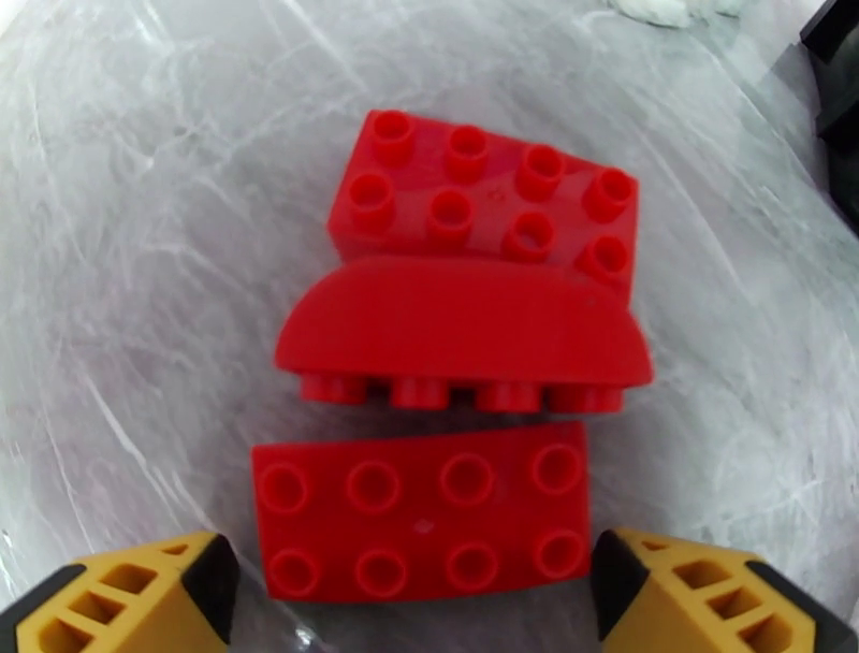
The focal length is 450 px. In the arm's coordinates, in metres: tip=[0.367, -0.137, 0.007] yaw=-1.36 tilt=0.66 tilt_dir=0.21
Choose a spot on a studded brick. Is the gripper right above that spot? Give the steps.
Studded brick: at (489, 199)
Where the gripper would land: (427, 557)
Offset right in the picture ≈ 0.012 m
Offset up in the picture ≈ 0.073 m
Picture right, in the arm's axes = (cos(yaw), sin(yaw)) = (cos(-1.36), sin(-1.36)) = (0.209, -0.978)
Picture up, in the arm's axes = (-sin(yaw), cos(yaw)) = (0.978, 0.209)
Move = offset right * picture right + offset up * picture up = 0.012 * (0.209, -0.978) + 0.073 * (0.978, 0.209) = (0.074, 0.004) m
Goal = tip + move = (0.367, -0.137) + (0.074, 0.004) = (0.441, -0.133) m
Length of the move = sqrt(0.074^2 + 0.004^2) = 0.074 m
Lined up (within 0.02 m)? 0.074 >= 0.02, so no
